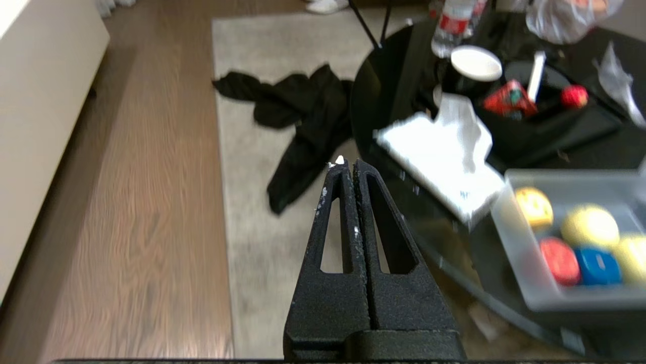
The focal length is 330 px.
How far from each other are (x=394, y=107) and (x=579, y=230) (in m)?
0.367

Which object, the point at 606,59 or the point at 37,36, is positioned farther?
the point at 37,36

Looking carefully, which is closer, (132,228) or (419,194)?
(419,194)

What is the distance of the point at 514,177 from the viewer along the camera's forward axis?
0.478m

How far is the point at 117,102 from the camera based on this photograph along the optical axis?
4.027 ft

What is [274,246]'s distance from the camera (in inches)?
35.94

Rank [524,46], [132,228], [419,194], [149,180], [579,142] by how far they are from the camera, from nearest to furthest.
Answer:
1. [419,194]
2. [579,142]
3. [524,46]
4. [132,228]
5. [149,180]

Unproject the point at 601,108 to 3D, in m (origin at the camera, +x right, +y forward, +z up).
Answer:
(0.560, 0.670, 0.155)

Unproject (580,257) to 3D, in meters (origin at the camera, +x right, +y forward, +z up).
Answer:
(0.328, 0.425, -0.091)

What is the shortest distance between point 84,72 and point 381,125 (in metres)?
1.031

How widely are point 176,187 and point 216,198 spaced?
13.4cm

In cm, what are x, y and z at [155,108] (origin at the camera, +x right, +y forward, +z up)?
(-61.8, 121.9, 28.2)

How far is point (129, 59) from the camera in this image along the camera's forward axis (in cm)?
138.5

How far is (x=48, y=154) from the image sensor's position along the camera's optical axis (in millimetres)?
878

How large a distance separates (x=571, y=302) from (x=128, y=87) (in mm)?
1468

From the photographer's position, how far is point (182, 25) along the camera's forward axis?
61.17 inches

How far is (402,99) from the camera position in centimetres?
67.8

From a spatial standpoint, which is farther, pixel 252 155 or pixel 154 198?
pixel 252 155

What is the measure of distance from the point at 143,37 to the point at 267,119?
2.617ft

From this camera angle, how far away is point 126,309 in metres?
0.802

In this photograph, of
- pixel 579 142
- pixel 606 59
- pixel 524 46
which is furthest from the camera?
pixel 524 46

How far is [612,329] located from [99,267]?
1043 millimetres

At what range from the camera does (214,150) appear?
111.4 centimetres
